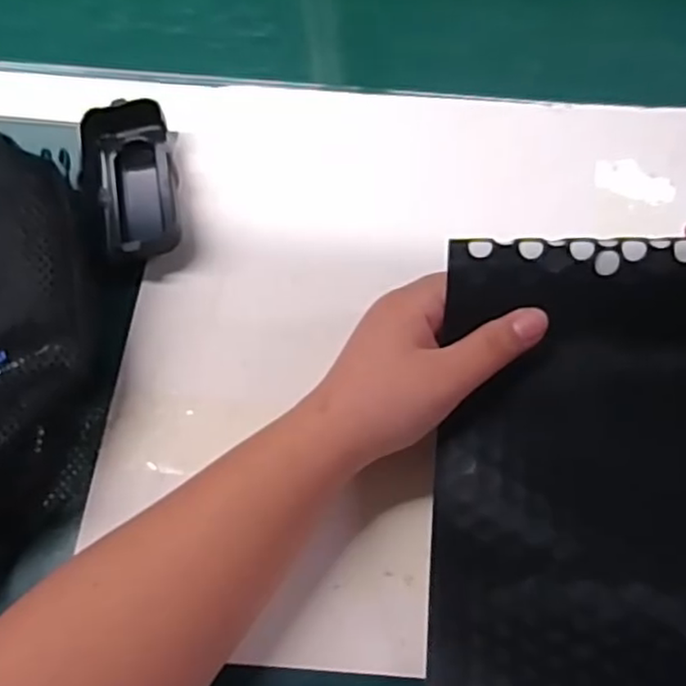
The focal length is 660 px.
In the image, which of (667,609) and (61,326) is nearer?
(667,609)

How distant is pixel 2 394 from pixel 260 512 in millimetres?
141

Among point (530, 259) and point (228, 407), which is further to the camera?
point (228, 407)

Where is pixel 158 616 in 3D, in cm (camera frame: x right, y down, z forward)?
(-7.2, 10.7, 25.2)

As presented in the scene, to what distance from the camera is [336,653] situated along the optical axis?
29.1cm

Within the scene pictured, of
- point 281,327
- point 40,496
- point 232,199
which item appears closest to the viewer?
point 40,496

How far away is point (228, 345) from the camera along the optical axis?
14.68 inches

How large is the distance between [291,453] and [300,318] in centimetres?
11.4

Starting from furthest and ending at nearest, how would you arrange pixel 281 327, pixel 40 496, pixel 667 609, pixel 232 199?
pixel 232 199 > pixel 281 327 > pixel 40 496 > pixel 667 609

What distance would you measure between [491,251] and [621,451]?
105 mm

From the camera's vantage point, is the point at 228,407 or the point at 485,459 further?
the point at 228,407

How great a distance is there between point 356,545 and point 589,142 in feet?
0.942

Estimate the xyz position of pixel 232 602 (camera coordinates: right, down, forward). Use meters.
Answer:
(-0.046, 0.109, 0.270)

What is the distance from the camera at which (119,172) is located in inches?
16.98

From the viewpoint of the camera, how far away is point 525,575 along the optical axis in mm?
270

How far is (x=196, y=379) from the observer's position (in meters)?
0.363

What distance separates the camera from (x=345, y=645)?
29.3 centimetres

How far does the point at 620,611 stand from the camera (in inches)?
10.19

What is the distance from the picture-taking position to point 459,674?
26.9 cm

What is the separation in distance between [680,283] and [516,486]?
0.112m

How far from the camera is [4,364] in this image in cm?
32.7

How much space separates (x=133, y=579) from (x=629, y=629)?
0.204 meters

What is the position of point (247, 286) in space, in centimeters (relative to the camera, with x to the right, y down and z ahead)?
(-5.4, -3.2, 39.3)
